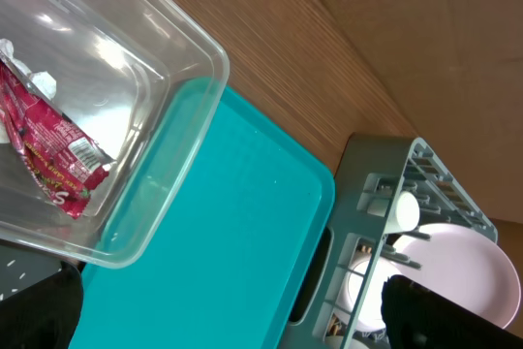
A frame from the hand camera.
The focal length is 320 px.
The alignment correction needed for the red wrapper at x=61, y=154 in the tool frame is 14.4 cm to the left and 2.7 cm down.
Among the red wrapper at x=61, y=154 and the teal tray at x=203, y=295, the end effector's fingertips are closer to the red wrapper.
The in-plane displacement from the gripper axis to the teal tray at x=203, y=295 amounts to 3.7 cm to the left and 22.9 cm down.
